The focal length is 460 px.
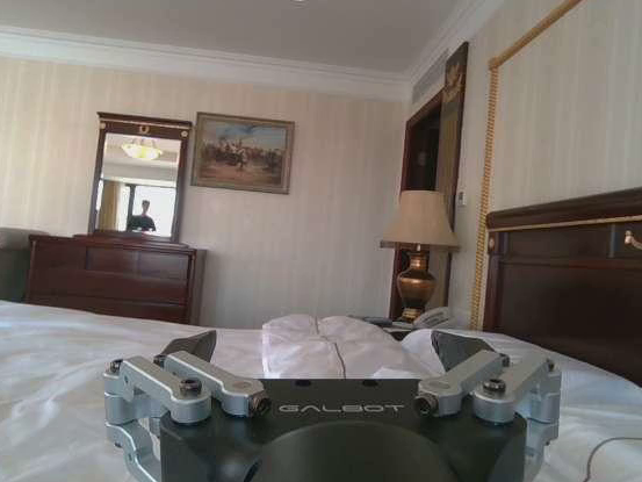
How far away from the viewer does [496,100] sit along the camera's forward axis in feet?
7.483

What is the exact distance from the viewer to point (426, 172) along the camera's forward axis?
370.3cm

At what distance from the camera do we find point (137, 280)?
10.260 ft

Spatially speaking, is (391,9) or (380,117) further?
(380,117)

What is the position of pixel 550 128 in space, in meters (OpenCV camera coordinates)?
(0.898, -0.441, 1.799)

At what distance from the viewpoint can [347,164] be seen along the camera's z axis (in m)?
3.810

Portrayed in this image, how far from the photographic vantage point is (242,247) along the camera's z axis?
12.148 ft

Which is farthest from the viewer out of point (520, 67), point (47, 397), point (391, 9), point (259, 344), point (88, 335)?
point (391, 9)

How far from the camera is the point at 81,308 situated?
10.097 ft

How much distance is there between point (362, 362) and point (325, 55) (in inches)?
120.87

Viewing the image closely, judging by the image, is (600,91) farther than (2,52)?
No

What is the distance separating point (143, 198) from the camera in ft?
11.747

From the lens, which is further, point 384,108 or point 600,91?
point 384,108

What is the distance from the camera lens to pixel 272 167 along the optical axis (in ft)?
12.239

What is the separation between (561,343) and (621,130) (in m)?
0.708

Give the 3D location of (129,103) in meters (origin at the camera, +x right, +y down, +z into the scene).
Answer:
(-1.559, -1.116, 3.615)

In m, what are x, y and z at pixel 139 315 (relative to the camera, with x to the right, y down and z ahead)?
(-1.263, 0.518, 3.123)

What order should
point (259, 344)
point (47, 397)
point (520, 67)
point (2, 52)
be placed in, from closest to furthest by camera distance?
point (47, 397), point (259, 344), point (520, 67), point (2, 52)

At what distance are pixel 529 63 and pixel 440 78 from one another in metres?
1.204

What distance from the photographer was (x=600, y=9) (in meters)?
1.580

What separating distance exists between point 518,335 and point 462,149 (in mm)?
1218

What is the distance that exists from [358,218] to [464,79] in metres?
1.462

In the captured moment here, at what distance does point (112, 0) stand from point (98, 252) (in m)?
1.713
